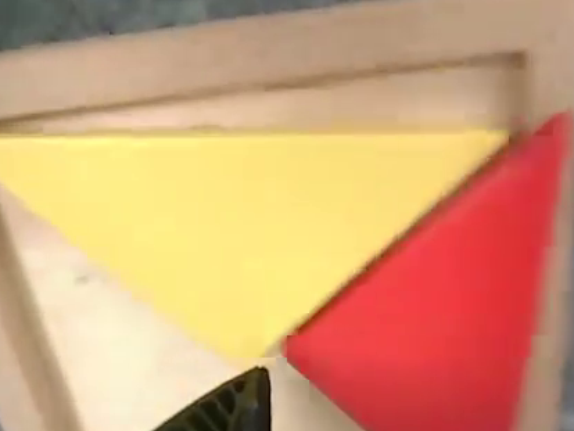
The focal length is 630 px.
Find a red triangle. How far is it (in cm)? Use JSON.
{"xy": [422, 349], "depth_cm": 13.3}
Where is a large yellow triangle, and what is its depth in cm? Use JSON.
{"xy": [236, 229], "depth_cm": 12.1}
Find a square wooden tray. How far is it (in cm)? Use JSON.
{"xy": [82, 370], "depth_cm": 14.4}
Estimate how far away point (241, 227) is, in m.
0.12
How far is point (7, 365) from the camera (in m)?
0.13
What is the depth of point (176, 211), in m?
0.12
